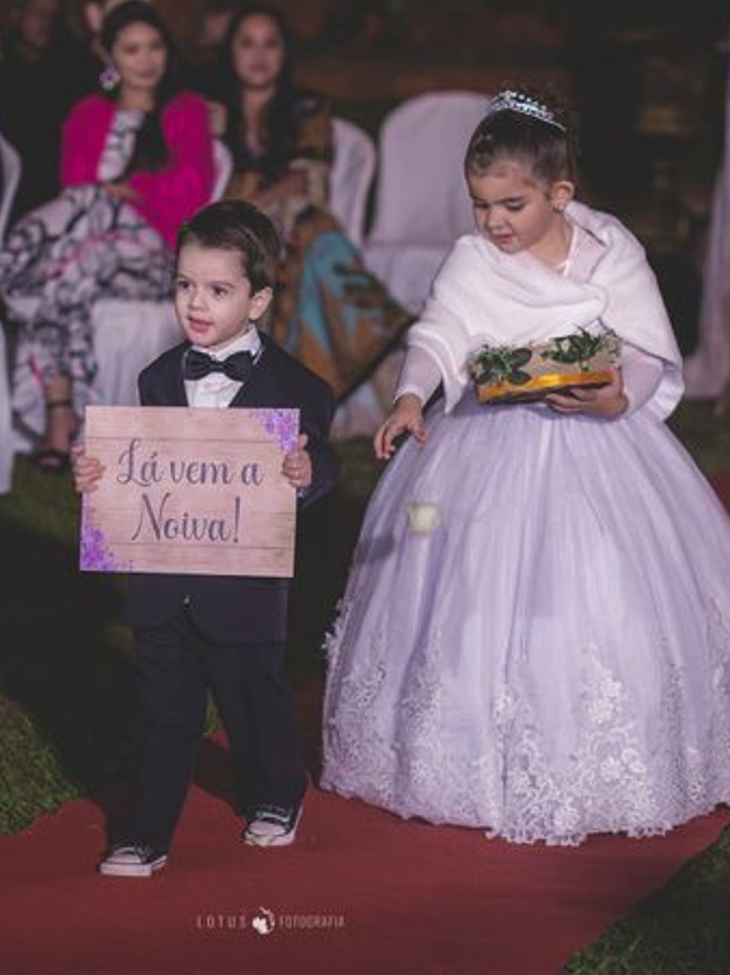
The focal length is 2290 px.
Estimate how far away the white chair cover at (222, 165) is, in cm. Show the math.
Edge pixels: (218, 138), (218, 199)
Actual size ≈ 23.4 cm
Apparent size = 199 − 138 = 61 px
Distance from the camera = focal length × actual size / apparent size = 2290 × 23.4 / 61 = 878.5 cm
